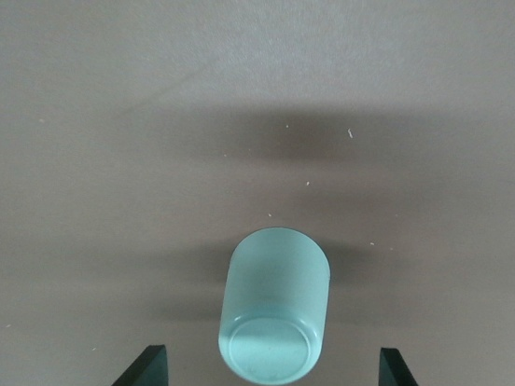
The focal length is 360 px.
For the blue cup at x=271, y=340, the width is 6.0 centimeters.
